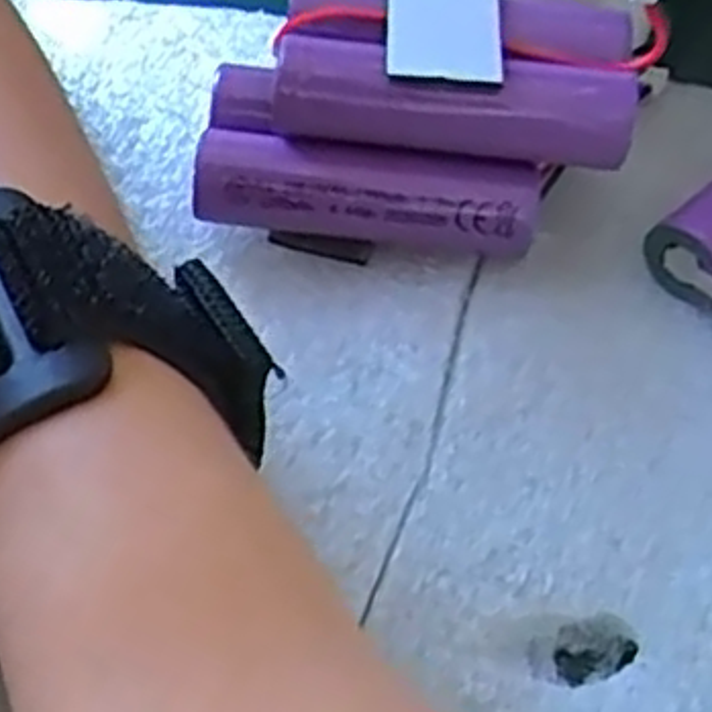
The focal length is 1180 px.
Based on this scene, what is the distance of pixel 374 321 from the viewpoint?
224 mm

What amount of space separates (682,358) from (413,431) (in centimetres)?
5.5

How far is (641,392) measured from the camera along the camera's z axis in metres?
0.22

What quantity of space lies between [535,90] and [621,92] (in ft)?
0.05

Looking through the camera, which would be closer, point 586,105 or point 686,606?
point 686,606

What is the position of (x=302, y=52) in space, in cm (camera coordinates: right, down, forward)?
(-1.0, -5.6, 21.6)

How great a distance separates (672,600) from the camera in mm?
196

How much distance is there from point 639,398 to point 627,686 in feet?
0.18

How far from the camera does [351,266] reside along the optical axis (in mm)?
232

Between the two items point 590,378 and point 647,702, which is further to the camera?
point 590,378

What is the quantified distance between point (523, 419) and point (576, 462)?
0.01m

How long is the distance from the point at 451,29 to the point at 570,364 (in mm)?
69

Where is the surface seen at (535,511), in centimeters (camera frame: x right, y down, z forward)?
(3.0, 2.6, 20.3)

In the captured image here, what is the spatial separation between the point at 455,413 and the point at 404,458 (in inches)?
0.51

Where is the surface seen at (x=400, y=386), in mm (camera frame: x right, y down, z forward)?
(8, 6, 216)

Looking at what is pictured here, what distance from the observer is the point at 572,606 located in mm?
195

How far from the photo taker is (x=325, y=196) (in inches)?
8.80

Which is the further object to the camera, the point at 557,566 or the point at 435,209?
the point at 435,209

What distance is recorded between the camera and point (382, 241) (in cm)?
22.8

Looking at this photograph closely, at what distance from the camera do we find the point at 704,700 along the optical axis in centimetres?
18.7

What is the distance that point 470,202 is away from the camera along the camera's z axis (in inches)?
8.69
